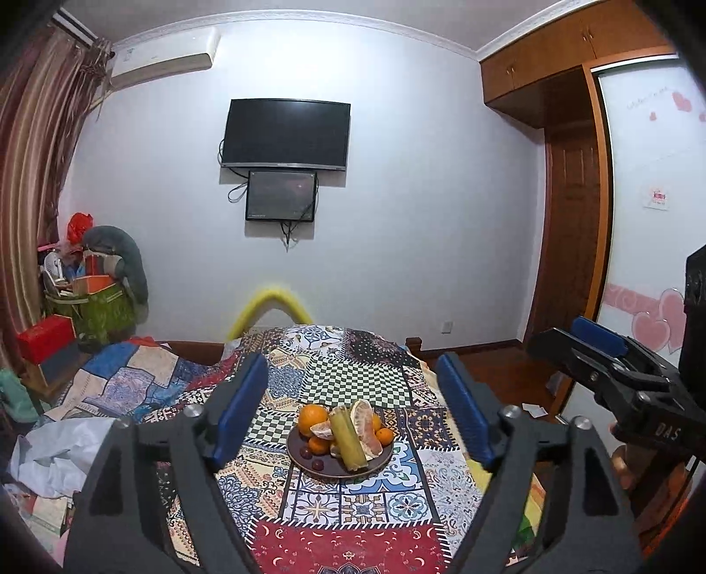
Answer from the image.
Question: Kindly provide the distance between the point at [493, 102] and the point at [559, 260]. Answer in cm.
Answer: 135.4 cm.

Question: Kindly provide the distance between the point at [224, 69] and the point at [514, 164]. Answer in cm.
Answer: 224.8 cm.

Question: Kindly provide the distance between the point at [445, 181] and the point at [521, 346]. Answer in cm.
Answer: 164.5 cm.

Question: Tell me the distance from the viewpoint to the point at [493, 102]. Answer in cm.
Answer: 152.6 cm.

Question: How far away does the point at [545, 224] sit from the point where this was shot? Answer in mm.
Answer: 1841 mm.

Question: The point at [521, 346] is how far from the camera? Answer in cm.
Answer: 214.1 cm.

